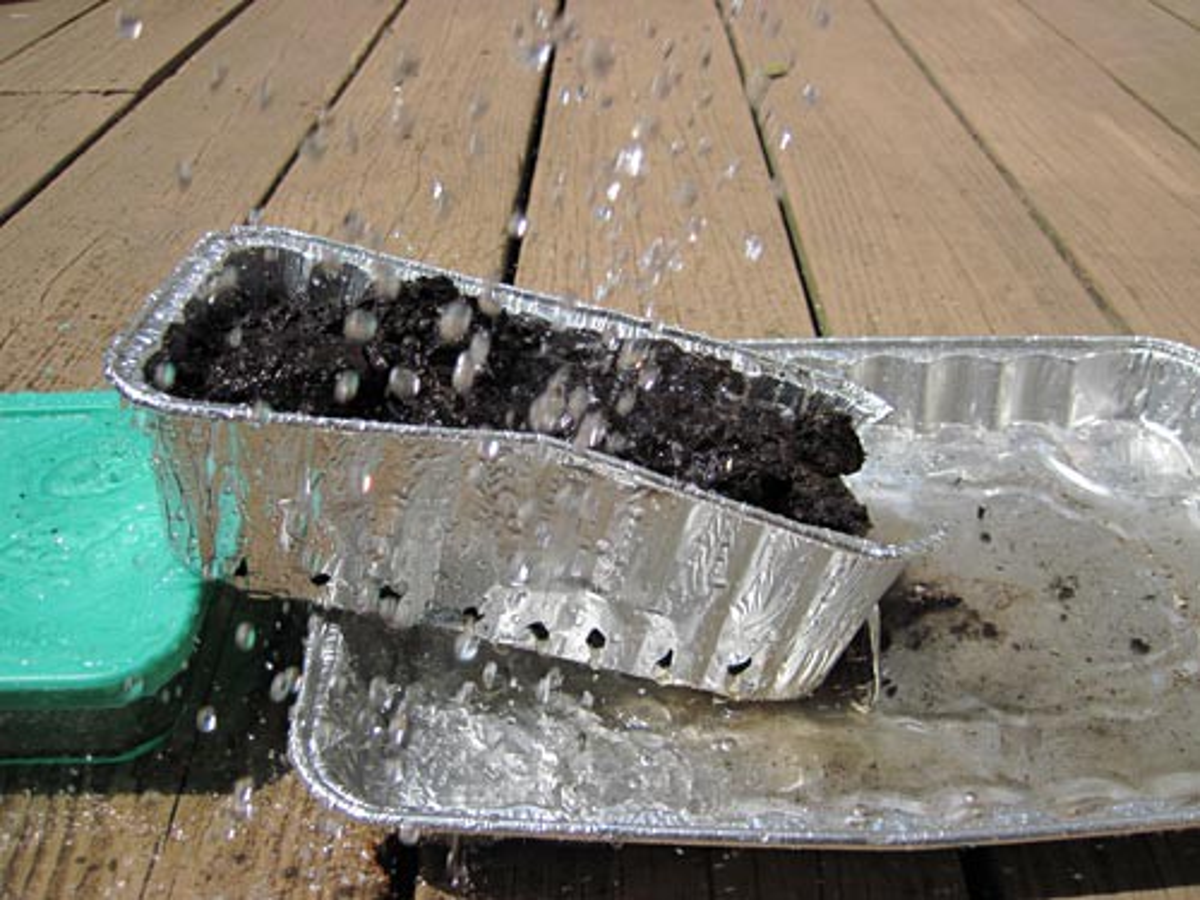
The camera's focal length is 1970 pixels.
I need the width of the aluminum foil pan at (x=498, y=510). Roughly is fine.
approximately 88 millimeters
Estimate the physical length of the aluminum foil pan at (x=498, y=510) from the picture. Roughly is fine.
approximately 200 millimeters
